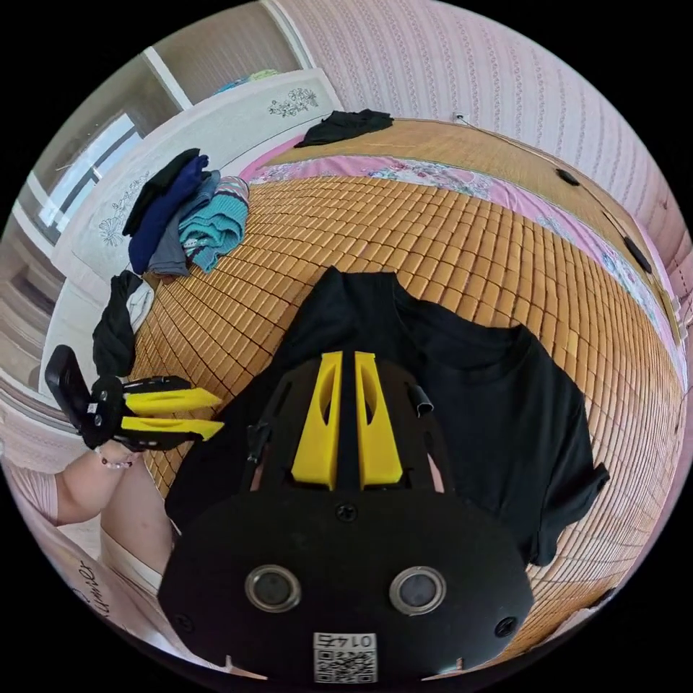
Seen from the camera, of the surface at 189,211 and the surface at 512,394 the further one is the surface at 189,211.
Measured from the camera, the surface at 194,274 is 0.439 m away.
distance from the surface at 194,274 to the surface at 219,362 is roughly 0.339 m
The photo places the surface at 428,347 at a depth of 0.229 m.
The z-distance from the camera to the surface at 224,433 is 0.242 m.
